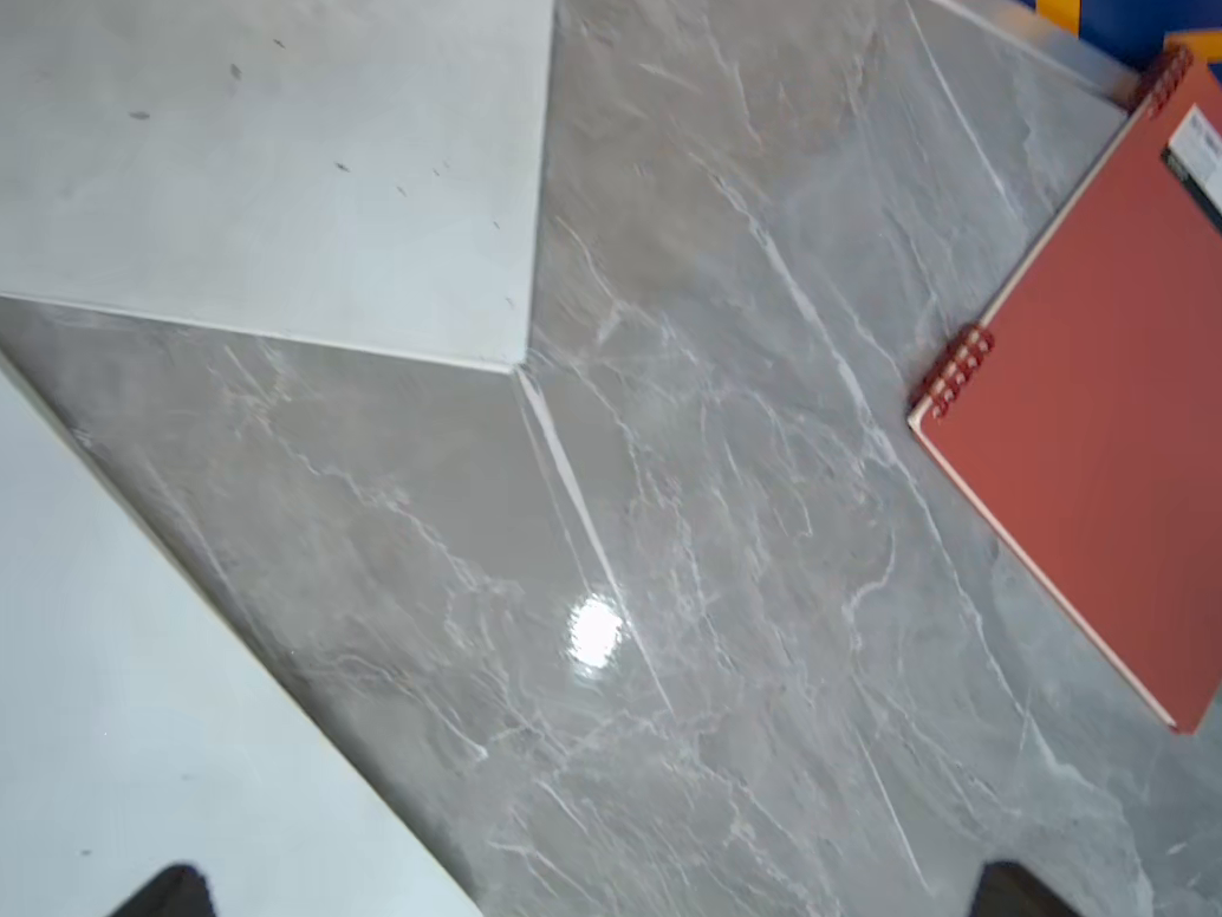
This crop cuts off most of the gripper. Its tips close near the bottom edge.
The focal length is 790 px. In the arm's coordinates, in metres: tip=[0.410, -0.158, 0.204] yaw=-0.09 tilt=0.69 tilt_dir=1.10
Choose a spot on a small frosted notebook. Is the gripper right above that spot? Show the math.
Small frosted notebook: at (201, 106)
Spot straight below the gripper: (436, 707)
Gap right in the picture ≈ -0.087 m
Gap up in the picture ≈ 0.192 m
Picture right, in the arm's axes = (cos(yaw), sin(yaw)) = (cos(-0.09), sin(-0.09)) = (0.996, -0.090)
Picture up, in the arm's axes = (-sin(yaw), cos(yaw)) = (0.090, 0.996)
Move = gap right × picture right + gap up × picture up = -0.087 × (0.996, -0.090) + 0.192 × (0.090, 0.996) = (-0.069, 0.199) m
Target = tip + move = (0.410, -0.158) + (-0.069, 0.199) = (0.341, 0.041) m
Distance to move = √((-0.069)² + 0.199²) = 0.211 m
Lined up (within 0.02 m)? 0.211 ≥ 0.02, so no
